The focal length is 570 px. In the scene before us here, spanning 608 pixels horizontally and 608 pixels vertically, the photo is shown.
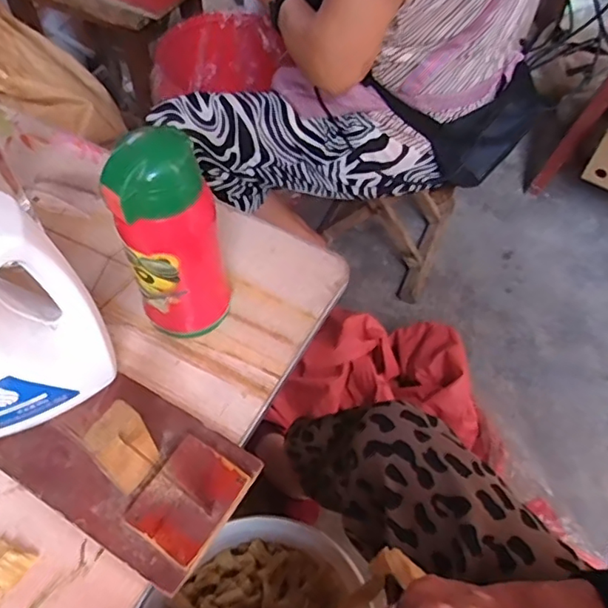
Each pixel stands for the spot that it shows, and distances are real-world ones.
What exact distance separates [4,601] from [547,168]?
1.351 metres

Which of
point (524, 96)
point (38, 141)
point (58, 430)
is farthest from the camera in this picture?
point (524, 96)

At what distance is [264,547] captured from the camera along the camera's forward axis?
0.754m

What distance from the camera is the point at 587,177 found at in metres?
1.252

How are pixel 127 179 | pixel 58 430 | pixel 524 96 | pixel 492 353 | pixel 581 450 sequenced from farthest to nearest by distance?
pixel 492 353 → pixel 581 450 → pixel 524 96 → pixel 58 430 → pixel 127 179

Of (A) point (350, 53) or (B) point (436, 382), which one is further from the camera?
(B) point (436, 382)

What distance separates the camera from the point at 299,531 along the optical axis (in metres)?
0.690

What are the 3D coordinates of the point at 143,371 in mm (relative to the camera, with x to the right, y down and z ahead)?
(-149, 63, 526)

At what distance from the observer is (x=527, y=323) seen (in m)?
1.180

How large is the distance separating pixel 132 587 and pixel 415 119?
2.330 feet

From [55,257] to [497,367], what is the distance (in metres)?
0.930

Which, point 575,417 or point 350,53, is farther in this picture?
point 575,417

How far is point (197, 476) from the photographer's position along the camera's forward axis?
0.443 metres

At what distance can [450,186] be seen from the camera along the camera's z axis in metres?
0.920

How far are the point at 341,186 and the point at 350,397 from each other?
1.150ft

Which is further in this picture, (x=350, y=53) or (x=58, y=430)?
(x=350, y=53)

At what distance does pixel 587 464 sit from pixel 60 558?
909 millimetres

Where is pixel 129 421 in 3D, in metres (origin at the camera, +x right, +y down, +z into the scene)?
(-0.118, 0.080, 0.384)

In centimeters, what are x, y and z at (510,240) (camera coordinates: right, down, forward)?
(48.5, -14.8, 133.2)

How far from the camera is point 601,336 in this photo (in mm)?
1173

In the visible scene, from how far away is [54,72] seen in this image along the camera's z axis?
1.090 meters

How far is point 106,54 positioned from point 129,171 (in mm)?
1158

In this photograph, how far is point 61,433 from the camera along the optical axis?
474 mm
